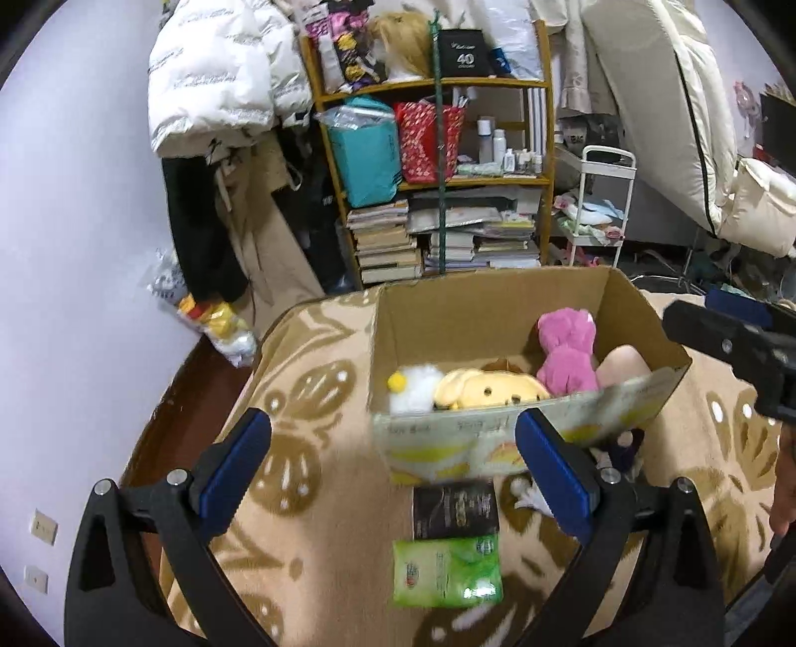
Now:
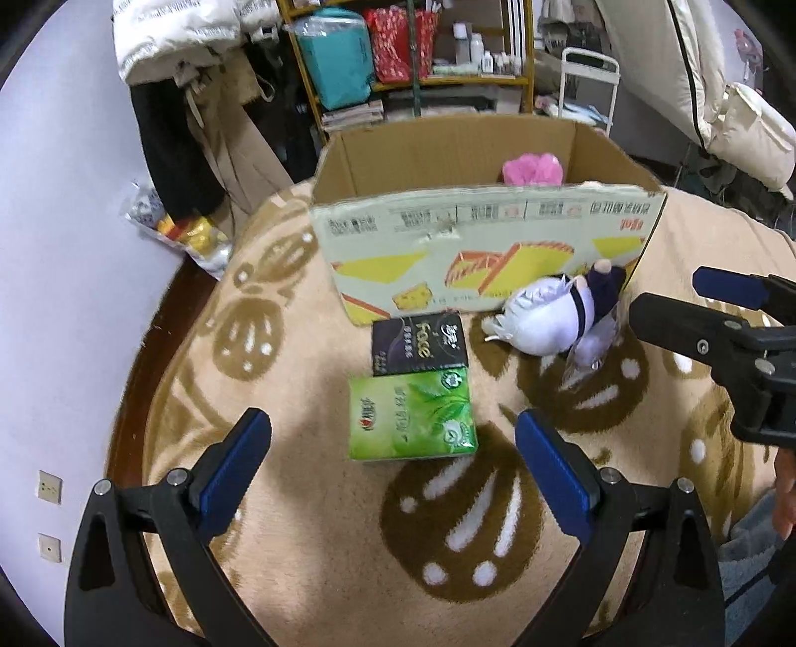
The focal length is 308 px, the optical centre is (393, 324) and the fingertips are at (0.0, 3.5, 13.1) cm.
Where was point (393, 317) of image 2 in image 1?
[433, 485]
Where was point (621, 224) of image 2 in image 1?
[645, 398]
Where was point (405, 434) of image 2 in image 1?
[444, 591]
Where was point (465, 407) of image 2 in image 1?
[495, 569]
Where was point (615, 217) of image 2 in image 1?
[641, 395]
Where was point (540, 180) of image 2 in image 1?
[574, 343]
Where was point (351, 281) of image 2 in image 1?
[400, 461]
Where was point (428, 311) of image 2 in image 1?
[464, 478]
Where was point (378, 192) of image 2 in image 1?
[417, 355]
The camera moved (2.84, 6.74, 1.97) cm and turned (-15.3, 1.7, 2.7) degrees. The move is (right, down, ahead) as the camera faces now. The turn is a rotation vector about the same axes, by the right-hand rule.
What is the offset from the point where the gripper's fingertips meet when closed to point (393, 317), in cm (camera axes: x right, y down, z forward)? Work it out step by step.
In image 1: (433, 485)
Lens distortion: too large to triangulate
Depth by eye ≈ 23.2 cm
Right of the camera = (x - centre x) * depth / focal length = (393 - 393) * 23.2 / 308 = 0.0 cm
Down from the camera = (y - centre y) * depth / focal length = (317 - 324) * 23.2 / 308 = -0.5 cm
Offset = (right, down, depth) - fingertips = (0.0, -0.5, 23.2) - (0.0, 3.5, 13.1) = (0.0, -4.0, 10.1) cm
Is that point where the fingertips would close? no
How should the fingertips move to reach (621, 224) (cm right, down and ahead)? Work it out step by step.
In image 1: (645, 398)
Lens distortion: too large to triangulate
Depth by eye ≈ 15.8 cm
Right of the camera ≈ 15.5 cm
Down from the camera ≈ -6.8 cm
Offset = (right, down, depth) - fingertips = (15.5, -6.8, 15.8) - (0.0, 3.5, 13.1) = (15.5, -10.3, 2.7) cm
Is that point where the fingertips would close? no
